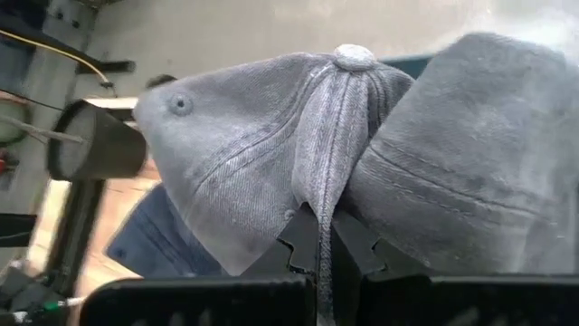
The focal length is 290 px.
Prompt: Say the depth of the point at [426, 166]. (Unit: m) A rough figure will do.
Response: 0.09

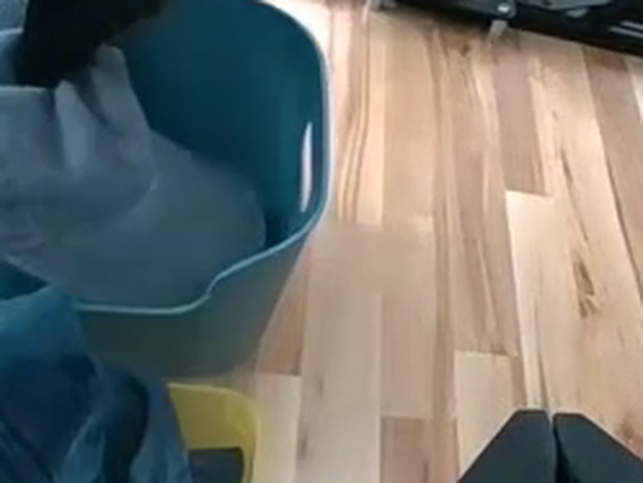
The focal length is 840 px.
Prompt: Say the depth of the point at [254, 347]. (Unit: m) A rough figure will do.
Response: 0.45

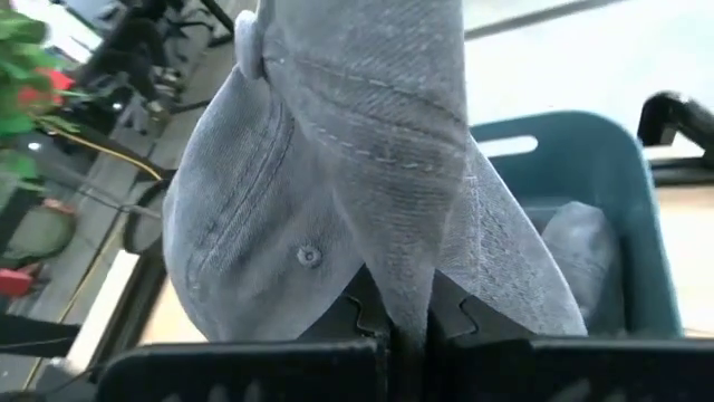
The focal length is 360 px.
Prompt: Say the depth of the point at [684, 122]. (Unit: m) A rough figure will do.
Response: 0.31

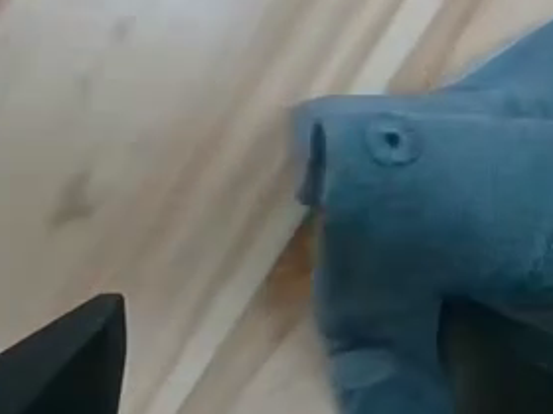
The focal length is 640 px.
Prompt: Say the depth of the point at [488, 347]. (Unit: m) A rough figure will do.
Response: 0.09

